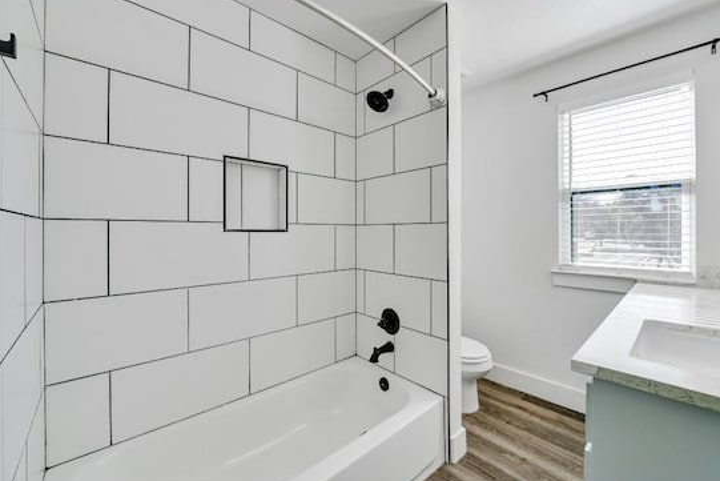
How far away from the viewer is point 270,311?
161 cm

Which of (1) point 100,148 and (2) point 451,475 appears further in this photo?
(2) point 451,475

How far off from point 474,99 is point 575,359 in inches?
86.4

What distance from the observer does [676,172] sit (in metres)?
1.57

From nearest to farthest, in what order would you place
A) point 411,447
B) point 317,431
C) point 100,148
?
point 100,148 → point 411,447 → point 317,431

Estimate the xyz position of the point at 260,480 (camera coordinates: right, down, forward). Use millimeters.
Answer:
(-420, 1029, 1422)

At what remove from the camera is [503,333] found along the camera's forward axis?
7.59 ft

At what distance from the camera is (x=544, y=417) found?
6.25 feet

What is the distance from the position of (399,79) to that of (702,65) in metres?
1.57

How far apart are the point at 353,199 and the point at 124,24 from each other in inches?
49.1

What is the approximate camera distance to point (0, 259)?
0.57m

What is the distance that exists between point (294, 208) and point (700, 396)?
1587 mm

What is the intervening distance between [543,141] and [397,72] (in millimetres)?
1160

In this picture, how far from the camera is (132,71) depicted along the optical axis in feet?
4.01

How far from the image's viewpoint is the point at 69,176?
3.68 ft

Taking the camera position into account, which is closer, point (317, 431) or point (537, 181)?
point (317, 431)

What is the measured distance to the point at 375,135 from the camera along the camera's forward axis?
180cm

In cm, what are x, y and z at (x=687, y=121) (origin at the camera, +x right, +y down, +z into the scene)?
(176, -64, 152)

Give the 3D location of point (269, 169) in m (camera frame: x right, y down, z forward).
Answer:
(-0.45, -0.37, 1.62)

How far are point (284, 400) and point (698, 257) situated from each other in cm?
228

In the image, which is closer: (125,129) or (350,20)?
(125,129)

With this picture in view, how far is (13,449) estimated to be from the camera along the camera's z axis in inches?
26.4

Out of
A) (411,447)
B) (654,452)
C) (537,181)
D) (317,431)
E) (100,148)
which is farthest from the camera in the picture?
(537,181)
